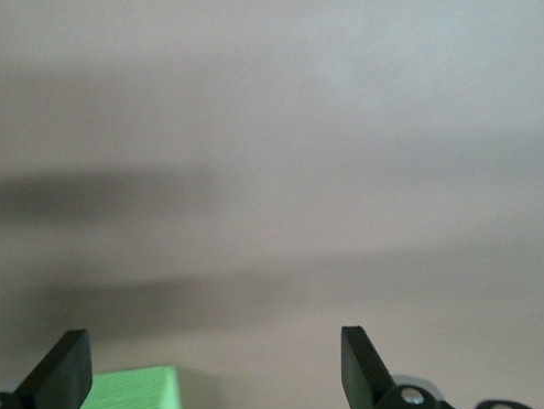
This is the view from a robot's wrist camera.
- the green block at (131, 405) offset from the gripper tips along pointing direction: 2.6 inches.
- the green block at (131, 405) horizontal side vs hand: Left.
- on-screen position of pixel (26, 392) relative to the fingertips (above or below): Below.
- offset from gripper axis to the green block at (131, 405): Left by 2.1 inches, down by 3.0 inches.
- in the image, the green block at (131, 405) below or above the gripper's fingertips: Below.
